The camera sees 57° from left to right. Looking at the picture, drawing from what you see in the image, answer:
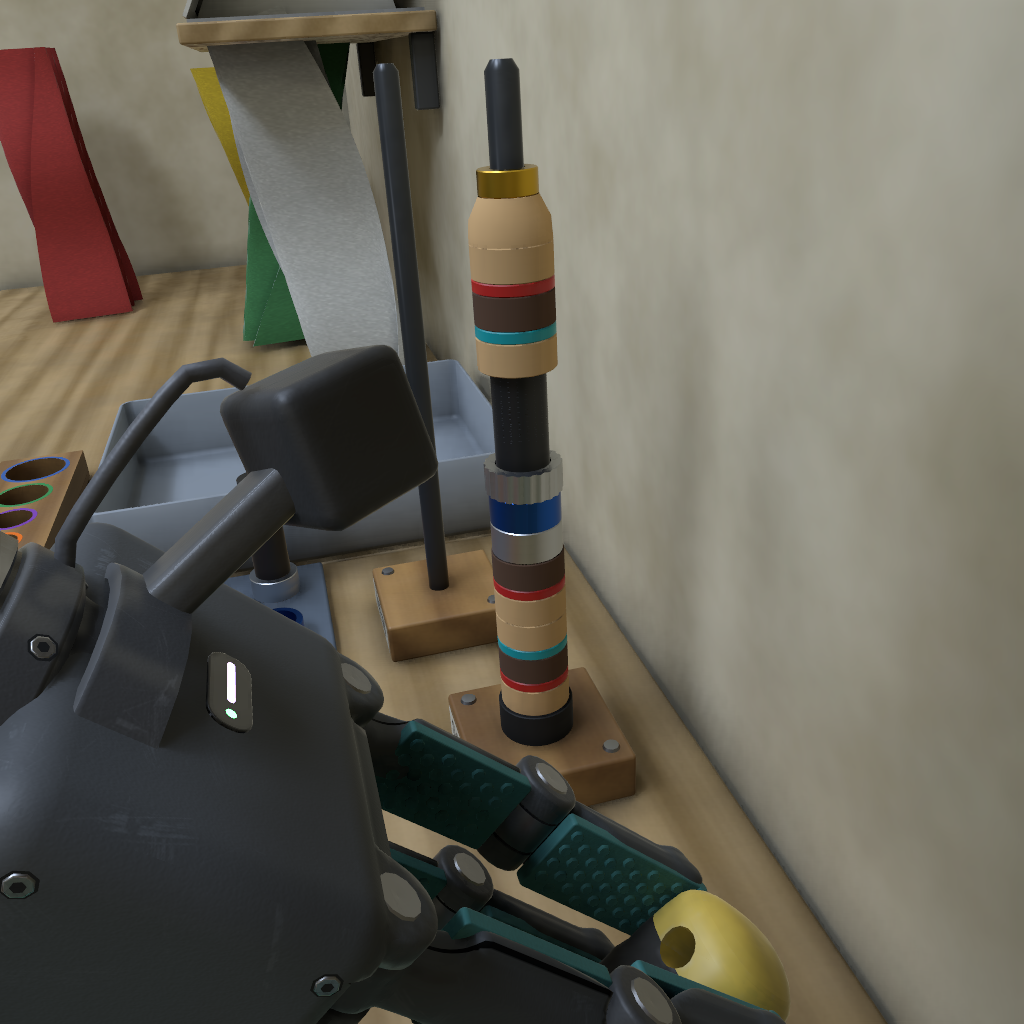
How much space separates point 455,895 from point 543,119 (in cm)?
45.6

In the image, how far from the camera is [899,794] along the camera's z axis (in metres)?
0.297

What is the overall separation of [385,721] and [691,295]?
25.4 cm

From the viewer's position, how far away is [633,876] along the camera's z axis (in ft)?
0.708

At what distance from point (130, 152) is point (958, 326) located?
1551 millimetres

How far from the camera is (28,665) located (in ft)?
0.396

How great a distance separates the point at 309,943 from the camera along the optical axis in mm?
121

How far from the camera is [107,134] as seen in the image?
1.481 m

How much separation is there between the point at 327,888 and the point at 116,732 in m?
0.035

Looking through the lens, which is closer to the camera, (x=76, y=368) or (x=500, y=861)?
(x=500, y=861)

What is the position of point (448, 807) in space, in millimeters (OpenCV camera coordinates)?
(-14, 63, 200)

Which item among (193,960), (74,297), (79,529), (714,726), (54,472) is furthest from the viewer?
(74,297)

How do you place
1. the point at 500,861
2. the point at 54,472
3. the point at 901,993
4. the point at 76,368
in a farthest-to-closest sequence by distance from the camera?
the point at 76,368 → the point at 54,472 → the point at 901,993 → the point at 500,861

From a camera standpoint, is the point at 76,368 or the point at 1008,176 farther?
the point at 76,368

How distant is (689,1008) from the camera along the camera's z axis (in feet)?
0.564

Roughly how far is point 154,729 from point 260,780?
0.058 ft

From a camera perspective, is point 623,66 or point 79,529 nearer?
point 79,529

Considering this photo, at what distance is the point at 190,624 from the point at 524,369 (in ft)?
0.729

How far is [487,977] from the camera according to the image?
145mm

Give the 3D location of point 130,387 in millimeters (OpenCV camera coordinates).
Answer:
(-417, -136, 1020)

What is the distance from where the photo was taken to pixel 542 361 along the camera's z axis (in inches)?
13.69

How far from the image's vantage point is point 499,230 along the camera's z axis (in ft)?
1.064

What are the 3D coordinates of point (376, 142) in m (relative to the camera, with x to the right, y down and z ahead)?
(-0.185, -0.505, 1.275)
